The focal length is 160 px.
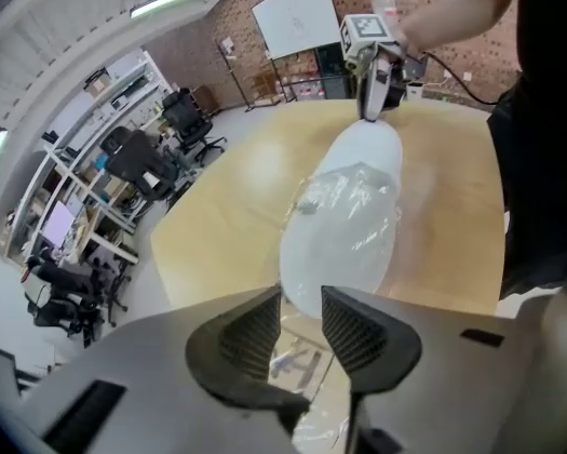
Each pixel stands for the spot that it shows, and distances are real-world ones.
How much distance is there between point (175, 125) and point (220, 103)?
9.551ft

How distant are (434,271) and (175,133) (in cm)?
304.4

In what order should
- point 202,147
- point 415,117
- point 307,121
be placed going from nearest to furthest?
point 415,117 → point 307,121 → point 202,147

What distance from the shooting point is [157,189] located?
142.9cm

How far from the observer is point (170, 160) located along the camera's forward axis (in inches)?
58.24

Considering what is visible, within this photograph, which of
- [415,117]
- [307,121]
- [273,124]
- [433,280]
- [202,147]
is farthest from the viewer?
[202,147]

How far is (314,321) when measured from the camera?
5.90 inches

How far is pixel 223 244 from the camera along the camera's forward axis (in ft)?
0.853

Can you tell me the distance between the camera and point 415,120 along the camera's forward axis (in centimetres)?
22.5

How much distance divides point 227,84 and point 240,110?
83.3 cm

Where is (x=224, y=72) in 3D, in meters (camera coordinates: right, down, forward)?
(-1.532, -3.632, 2.854)

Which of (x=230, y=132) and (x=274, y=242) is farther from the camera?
(x=230, y=132)

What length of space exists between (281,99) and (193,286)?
11.212 feet

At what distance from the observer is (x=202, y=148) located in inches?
99.76

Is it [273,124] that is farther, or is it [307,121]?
[273,124]

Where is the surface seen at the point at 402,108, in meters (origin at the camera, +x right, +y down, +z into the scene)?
(0.264, -0.263, 0.254)

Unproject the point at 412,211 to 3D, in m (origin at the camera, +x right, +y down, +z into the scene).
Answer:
(0.154, -0.016, 0.161)

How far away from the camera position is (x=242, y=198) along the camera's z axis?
301 mm

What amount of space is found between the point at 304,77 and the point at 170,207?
8.342ft

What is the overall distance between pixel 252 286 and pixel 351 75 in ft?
7.926

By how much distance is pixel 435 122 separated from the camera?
20.2 centimetres

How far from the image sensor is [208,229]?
29.4 centimetres

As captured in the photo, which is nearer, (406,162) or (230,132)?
(406,162)
